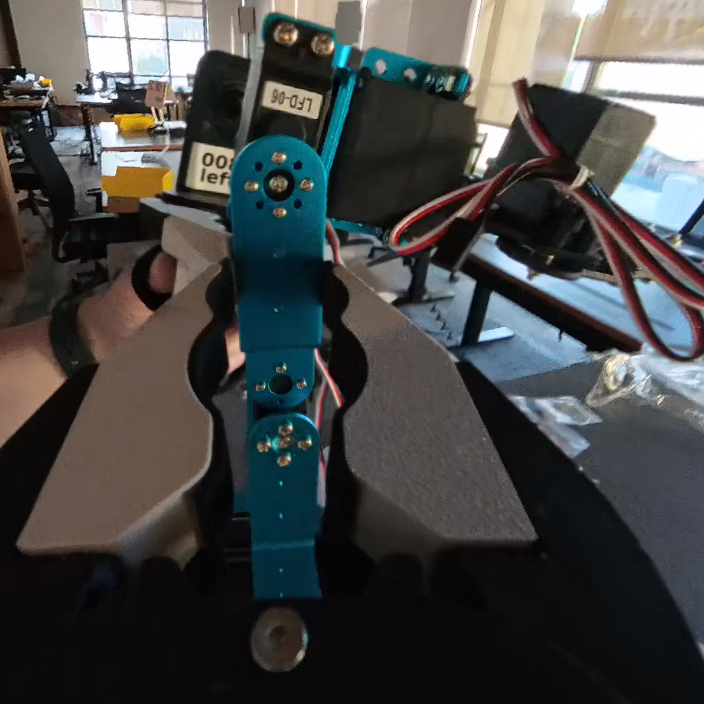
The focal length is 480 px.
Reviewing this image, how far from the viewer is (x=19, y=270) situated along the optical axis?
287.0 cm

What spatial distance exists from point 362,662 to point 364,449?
0.103ft

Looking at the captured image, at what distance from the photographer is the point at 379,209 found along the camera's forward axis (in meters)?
0.15

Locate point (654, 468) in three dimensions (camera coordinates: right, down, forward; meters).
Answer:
(0.272, 0.102, 0.499)

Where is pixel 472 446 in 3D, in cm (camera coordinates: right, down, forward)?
(1.8, 1.4, 8.2)

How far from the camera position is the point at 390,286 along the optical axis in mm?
3290

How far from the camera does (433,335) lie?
2.77 meters

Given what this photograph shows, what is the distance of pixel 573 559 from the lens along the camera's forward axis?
0.225 feet

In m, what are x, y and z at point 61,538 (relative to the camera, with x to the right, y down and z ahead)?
(-0.039, 0.025, 0.061)

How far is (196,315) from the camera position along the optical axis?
0.10 meters

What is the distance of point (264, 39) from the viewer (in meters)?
0.11

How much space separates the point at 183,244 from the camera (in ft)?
0.59

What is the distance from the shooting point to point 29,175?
326.6 centimetres
